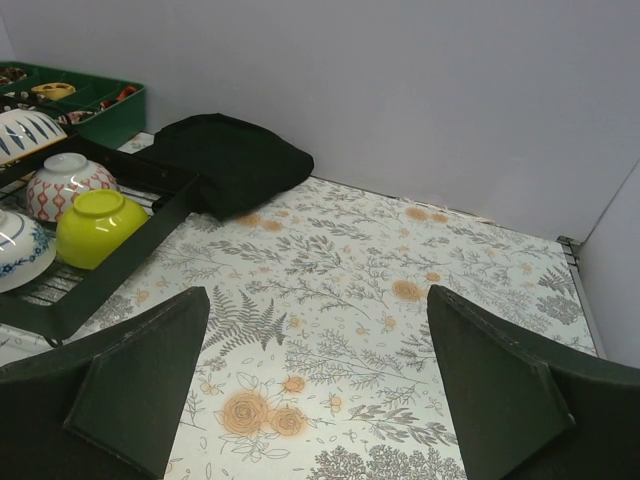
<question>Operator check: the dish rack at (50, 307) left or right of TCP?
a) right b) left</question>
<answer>b) left</answer>
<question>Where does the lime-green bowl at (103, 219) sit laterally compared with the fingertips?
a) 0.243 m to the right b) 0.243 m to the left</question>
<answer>b) 0.243 m to the left</answer>
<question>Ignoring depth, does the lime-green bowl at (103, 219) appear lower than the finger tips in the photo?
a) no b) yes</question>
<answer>a) no</answer>
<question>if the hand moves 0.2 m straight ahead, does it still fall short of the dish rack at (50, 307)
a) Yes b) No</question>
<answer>b) No</answer>
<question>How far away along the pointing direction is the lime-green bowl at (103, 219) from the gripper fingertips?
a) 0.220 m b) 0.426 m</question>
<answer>a) 0.220 m</answer>
